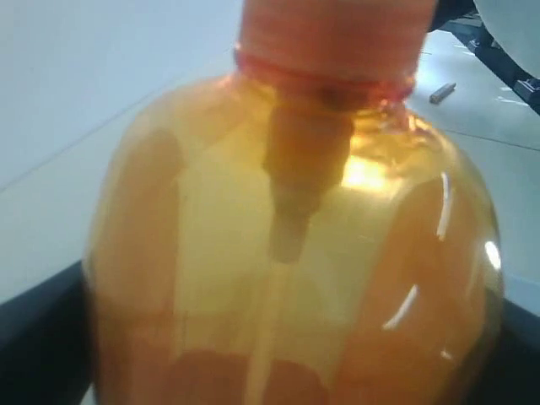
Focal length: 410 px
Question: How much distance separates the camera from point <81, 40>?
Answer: about 43.0 cm

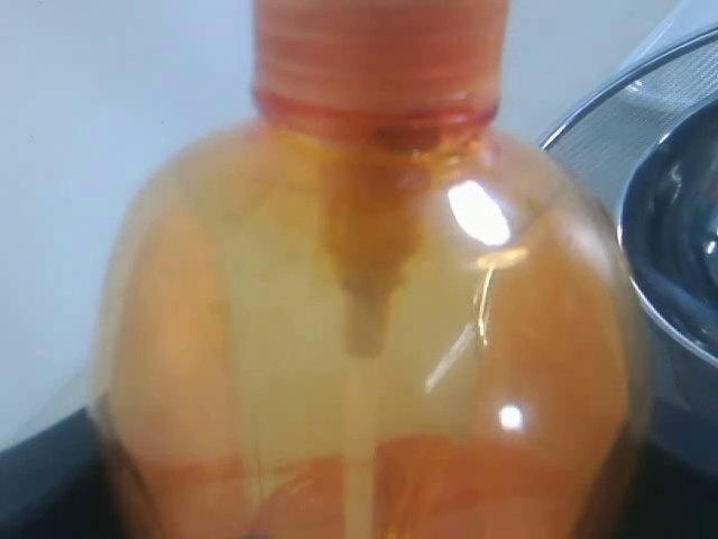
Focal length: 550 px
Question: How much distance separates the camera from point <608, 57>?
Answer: about 36.2 cm

